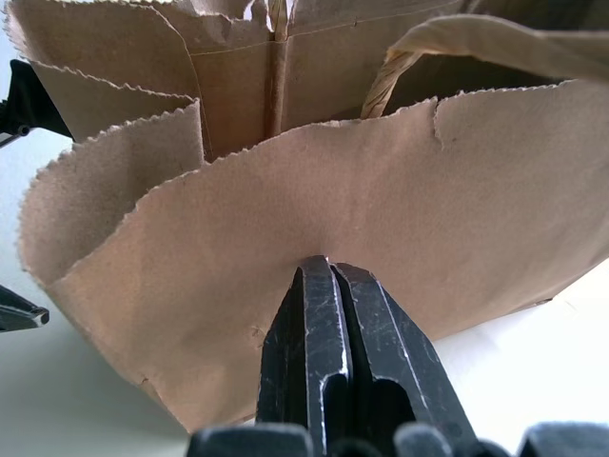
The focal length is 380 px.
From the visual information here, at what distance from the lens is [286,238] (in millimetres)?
94

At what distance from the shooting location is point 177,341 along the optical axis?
10.1cm

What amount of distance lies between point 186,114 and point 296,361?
0.056 m

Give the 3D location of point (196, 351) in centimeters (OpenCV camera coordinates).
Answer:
(-3.0, 3.5, 10.8)

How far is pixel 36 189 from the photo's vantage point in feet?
0.224

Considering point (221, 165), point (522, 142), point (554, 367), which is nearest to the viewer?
point (221, 165)

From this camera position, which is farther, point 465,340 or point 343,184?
point 465,340

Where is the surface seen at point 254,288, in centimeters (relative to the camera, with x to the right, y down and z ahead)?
(-1.2, 1.6, 10.1)

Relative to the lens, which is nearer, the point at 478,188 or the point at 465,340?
the point at 478,188

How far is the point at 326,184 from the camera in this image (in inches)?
3.51

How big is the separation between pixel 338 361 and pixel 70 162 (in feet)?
0.199

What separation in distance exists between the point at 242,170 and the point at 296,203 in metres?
0.016

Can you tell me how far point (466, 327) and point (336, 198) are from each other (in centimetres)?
14.7

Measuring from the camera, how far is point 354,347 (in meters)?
0.065

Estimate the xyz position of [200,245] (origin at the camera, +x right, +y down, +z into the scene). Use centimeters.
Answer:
(-2.2, 0.3, 8.4)

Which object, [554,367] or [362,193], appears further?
[554,367]

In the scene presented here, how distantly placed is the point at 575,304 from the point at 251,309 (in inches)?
8.27

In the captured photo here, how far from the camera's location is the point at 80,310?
3.06 inches

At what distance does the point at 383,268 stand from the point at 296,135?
2.22 inches

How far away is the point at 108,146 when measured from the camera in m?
0.074

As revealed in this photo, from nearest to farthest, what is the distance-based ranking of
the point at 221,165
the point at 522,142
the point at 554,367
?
1. the point at 221,165
2. the point at 522,142
3. the point at 554,367

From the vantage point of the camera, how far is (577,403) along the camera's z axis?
185 mm

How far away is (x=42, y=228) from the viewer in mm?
71
